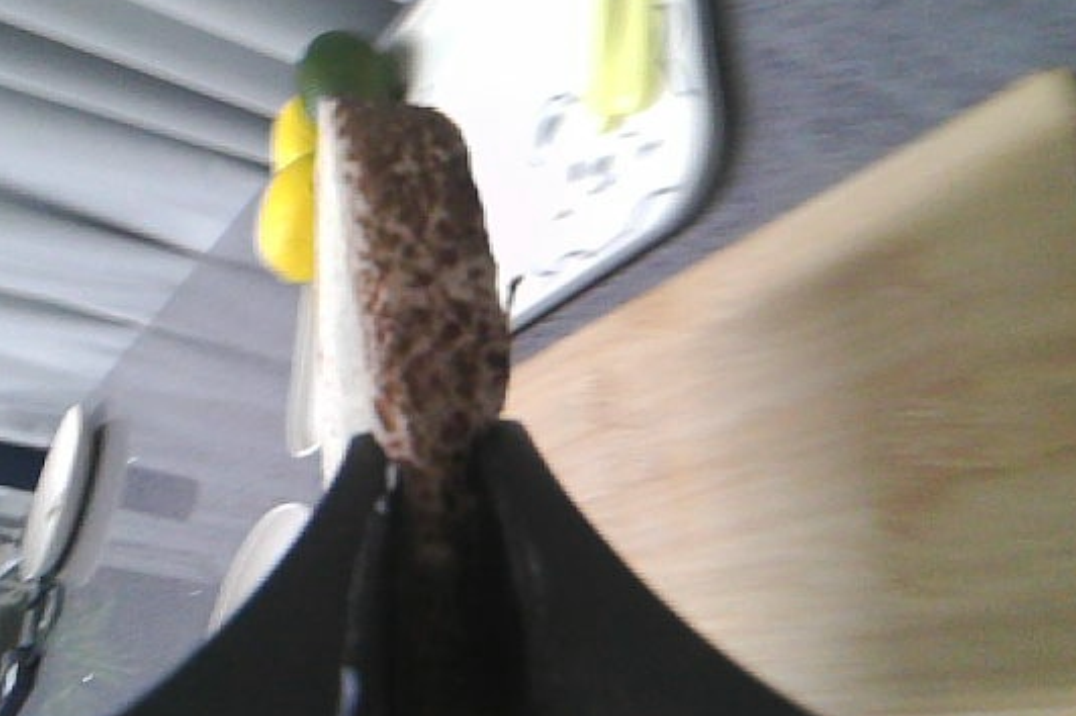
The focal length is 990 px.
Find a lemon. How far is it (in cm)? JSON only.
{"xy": [284, 233], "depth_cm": 61.7}
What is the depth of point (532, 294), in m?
0.414
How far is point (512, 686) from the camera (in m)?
0.065
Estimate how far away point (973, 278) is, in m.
0.228
